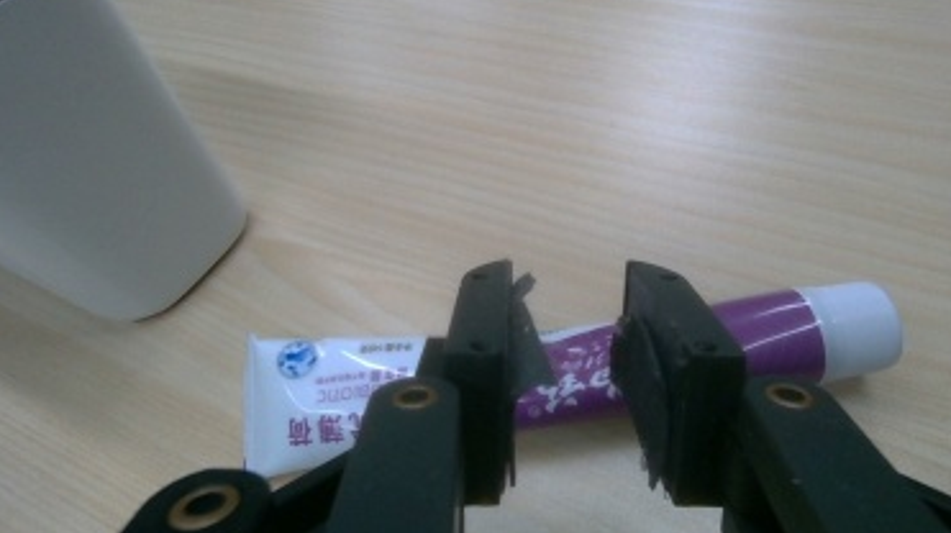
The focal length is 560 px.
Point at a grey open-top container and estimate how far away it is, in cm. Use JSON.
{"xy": [78, 155], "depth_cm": 16.7}
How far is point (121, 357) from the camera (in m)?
0.207
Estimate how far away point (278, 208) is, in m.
0.245
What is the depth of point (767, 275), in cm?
20.1
